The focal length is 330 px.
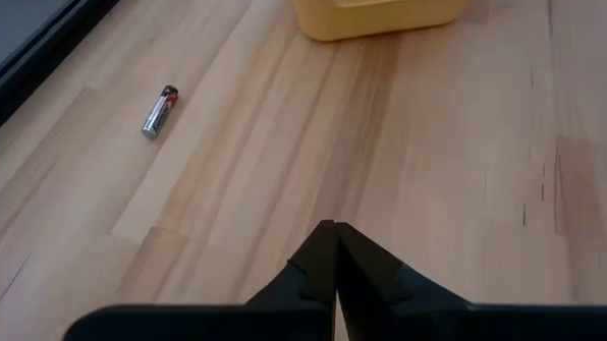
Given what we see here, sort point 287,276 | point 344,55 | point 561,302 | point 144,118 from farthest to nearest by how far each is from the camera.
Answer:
point 344,55, point 144,118, point 561,302, point 287,276

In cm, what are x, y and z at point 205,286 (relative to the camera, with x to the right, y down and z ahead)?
(-5.4, 6.4, 17.8)

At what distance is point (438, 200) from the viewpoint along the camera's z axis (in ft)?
0.647

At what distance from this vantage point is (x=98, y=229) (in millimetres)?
199

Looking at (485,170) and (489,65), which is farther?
(489,65)

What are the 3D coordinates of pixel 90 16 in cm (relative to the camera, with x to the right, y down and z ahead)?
(-19.3, -13.9, 29.9)

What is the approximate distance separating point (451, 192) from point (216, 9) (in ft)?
0.845

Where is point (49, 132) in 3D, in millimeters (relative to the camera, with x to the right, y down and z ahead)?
(-186, -28, 240)

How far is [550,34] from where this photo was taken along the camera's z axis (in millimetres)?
265

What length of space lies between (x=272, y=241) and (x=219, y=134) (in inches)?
3.46

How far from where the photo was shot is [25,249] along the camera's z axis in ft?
0.637

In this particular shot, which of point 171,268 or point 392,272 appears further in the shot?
point 171,268

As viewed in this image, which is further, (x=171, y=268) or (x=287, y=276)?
(x=171, y=268)

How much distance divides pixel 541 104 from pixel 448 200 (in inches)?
4.21

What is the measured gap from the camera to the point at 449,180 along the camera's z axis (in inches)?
7.99

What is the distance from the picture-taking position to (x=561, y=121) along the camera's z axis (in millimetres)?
221

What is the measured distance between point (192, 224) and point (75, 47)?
0.214m

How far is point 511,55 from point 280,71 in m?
0.179

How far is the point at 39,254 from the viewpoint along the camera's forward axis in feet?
0.631

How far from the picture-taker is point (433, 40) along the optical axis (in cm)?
26.8

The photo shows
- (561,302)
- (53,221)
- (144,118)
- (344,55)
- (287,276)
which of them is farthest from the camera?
(344,55)

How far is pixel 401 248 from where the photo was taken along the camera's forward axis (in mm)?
183

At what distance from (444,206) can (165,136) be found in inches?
7.50
